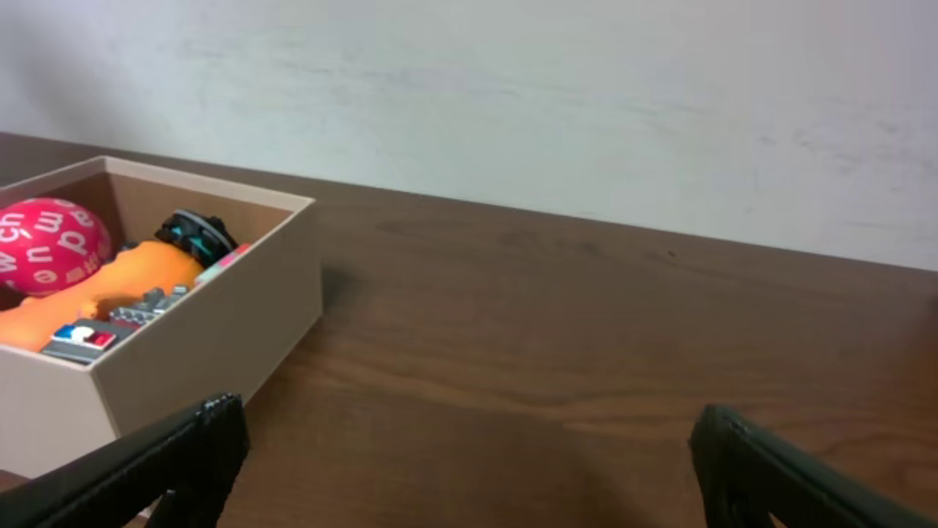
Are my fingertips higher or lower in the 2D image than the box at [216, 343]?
Lower.
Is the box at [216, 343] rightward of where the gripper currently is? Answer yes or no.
No.
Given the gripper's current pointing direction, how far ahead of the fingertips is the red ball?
0.193 m.
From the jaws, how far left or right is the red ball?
0.251 m to the left.
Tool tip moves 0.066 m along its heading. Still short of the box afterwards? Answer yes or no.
Yes.
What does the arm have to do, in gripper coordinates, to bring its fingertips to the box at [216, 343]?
0.137 m to the left, 0.077 m down, 0.144 m forward.
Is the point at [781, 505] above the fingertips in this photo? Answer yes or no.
No.
